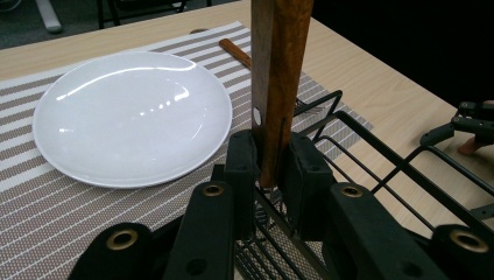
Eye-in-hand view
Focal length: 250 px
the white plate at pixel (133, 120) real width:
195 millimeters.
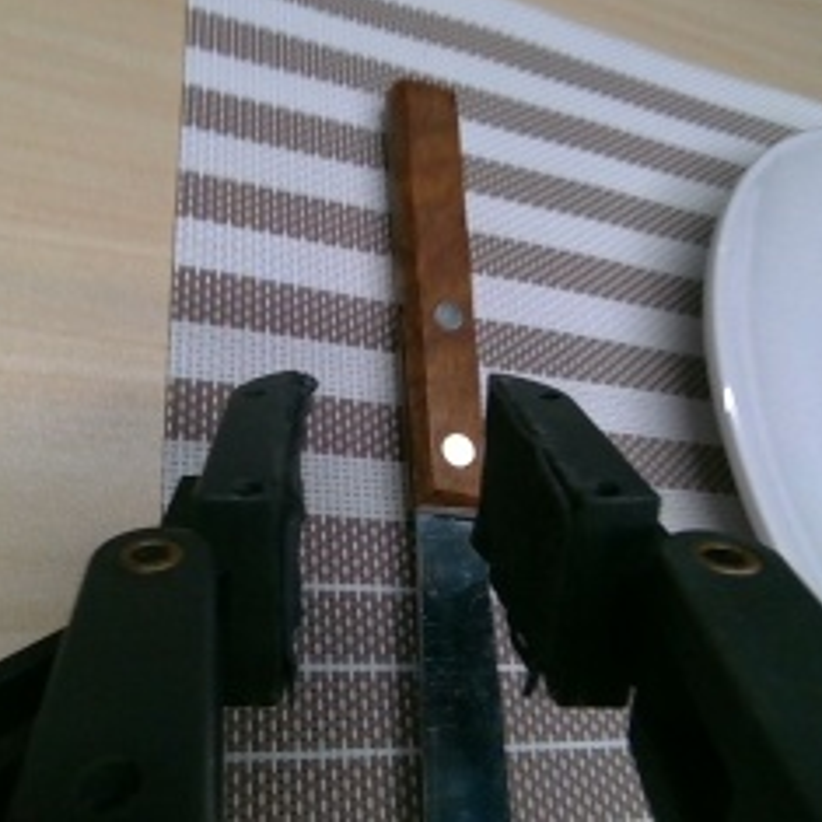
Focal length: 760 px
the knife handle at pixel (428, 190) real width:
12 millimeters.
